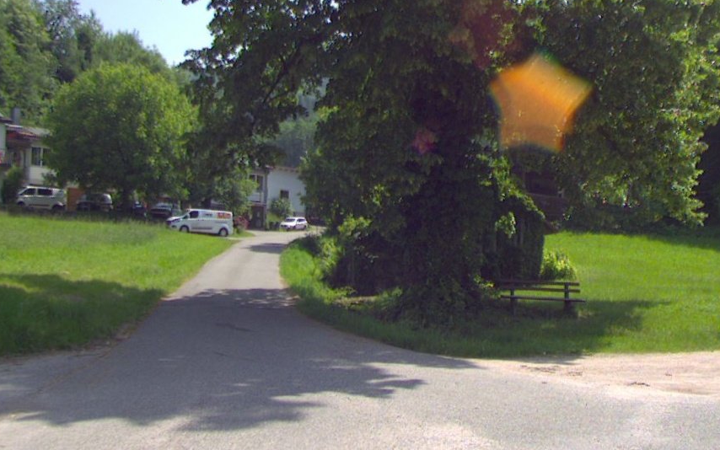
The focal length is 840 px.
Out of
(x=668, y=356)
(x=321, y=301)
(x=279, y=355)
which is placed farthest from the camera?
(x=321, y=301)

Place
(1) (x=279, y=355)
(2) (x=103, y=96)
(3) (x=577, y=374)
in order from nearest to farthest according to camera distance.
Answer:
(3) (x=577, y=374) < (1) (x=279, y=355) < (2) (x=103, y=96)

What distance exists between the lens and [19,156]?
70909 mm

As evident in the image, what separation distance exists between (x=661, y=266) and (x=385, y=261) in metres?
11.9

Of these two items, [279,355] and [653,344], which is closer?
[279,355]

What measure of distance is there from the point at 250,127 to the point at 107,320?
8.15m

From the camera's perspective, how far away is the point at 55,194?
68.0 meters

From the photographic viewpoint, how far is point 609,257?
36.8m

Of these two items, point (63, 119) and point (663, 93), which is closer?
point (663, 93)

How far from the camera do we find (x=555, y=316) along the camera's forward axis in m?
19.4

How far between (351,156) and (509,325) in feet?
17.2

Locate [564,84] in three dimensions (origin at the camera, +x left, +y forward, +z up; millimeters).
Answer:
(-4507, 18646, 2963)

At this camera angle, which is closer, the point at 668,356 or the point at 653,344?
the point at 668,356

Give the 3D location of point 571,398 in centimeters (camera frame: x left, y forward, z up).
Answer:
(-232, 920, -184)

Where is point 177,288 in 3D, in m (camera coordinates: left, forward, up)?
(5.37, 24.52, -1.82)

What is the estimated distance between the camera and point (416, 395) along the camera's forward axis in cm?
916

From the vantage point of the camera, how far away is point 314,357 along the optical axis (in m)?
12.0

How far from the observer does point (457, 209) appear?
69.5 feet

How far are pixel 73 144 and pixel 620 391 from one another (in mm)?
58949

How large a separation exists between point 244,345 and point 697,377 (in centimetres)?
674

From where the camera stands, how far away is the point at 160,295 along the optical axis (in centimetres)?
2188

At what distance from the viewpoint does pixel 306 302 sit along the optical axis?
20.8 meters

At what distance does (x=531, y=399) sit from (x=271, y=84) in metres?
14.8
